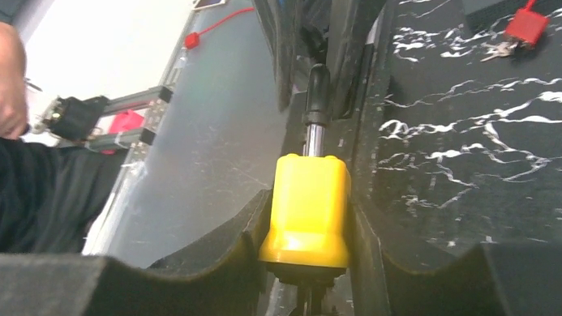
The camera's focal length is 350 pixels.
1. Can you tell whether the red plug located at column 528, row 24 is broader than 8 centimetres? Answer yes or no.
No.
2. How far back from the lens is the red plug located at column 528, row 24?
36.9 centimetres.
